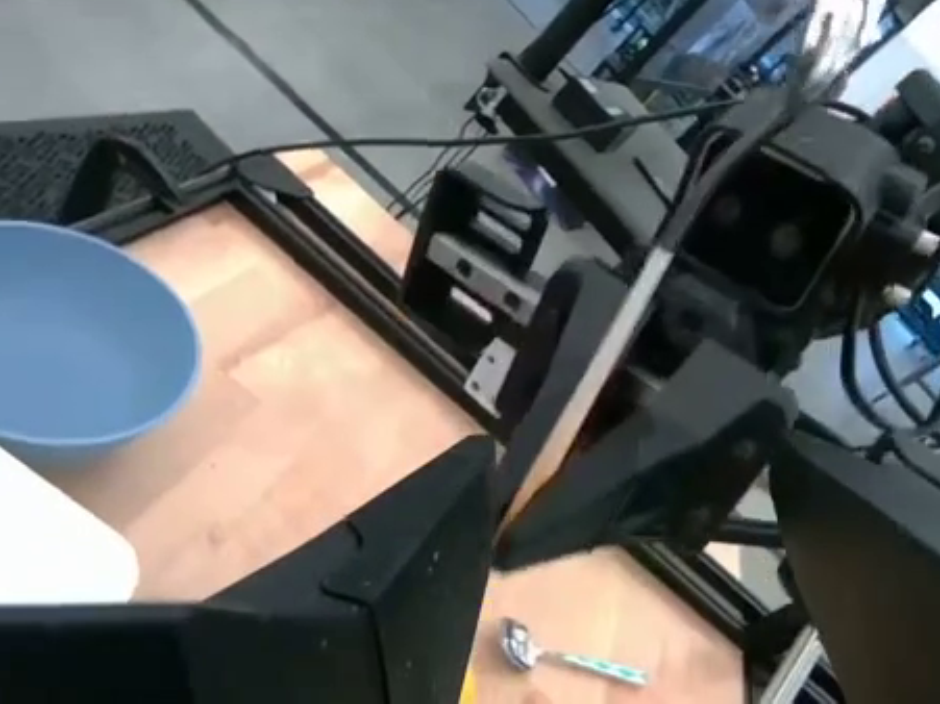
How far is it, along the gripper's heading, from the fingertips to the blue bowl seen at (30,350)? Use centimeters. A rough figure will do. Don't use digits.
twenty-eight centimetres

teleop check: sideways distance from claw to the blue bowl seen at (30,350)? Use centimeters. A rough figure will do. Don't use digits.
thirty-three centimetres left

